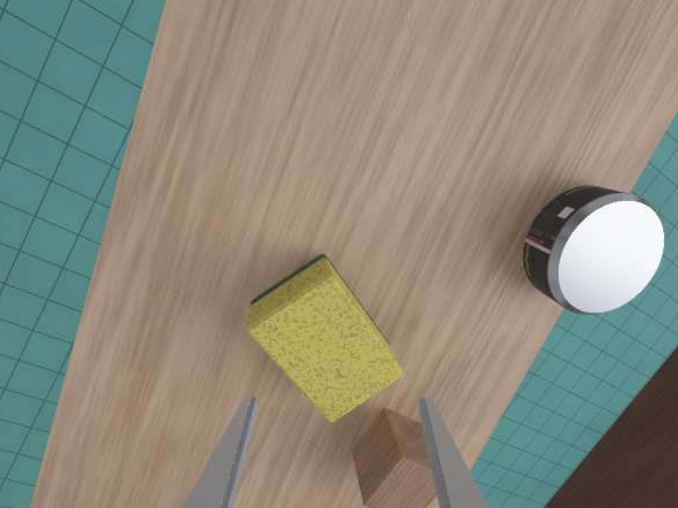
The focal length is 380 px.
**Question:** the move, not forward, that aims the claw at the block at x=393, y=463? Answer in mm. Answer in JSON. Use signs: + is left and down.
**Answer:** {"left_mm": -33, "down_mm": 142}

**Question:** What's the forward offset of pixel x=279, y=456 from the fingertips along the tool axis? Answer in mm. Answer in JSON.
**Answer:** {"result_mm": 99}

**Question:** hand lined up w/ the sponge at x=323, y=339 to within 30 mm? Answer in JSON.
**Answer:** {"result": false}

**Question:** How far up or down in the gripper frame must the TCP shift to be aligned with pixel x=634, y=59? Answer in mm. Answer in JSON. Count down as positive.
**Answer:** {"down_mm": -99}

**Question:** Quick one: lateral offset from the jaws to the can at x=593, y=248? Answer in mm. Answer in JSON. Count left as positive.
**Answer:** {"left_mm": -158}

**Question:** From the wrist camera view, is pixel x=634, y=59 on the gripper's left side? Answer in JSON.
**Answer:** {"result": false}

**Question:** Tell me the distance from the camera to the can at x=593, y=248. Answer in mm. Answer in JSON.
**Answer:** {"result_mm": 237}

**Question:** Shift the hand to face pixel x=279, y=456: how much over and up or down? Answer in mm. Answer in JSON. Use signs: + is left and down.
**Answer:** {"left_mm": 48, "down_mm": 171}

